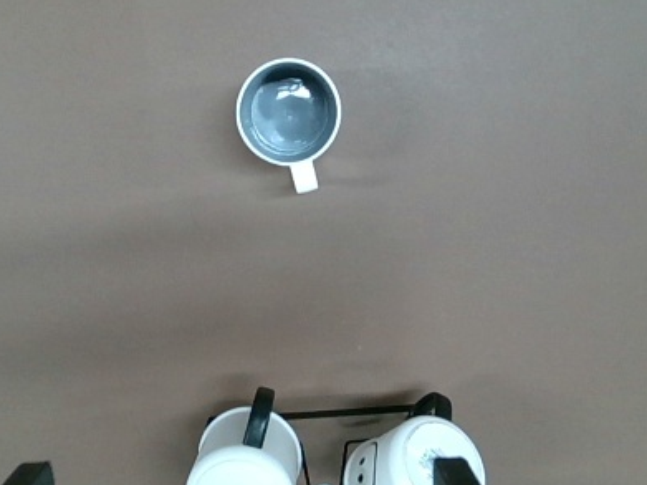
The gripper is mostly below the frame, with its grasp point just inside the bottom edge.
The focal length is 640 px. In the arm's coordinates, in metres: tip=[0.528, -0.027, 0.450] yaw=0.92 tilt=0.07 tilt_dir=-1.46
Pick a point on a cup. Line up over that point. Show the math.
Cup: at (247, 465)
Spot straight below the gripper: (293, 223)
Error right in the image ≈ -0.034 m
Error up in the image ≈ -0.169 m
Image right, in the arm's axes = (cos(yaw), sin(yaw)) = (cos(0.92), sin(0.92)) = (0.606, 0.796)
Image up, in the arm's axes = (-sin(yaw), cos(yaw)) = (-0.796, 0.606)
Move = error right * image right + error up * image up = -0.034 * (0.606, 0.796) + (-0.169) * (-0.796, 0.606) = (0.114, -0.129) m
Target = tip + move = (0.528, -0.027) + (0.114, -0.129) = (0.642, -0.156) m
Length of the move = sqrt(0.114^2 + (-0.129)^2) = 0.172 m
Lined up already (within 0.02 m)? 0.172 >= 0.02, so no
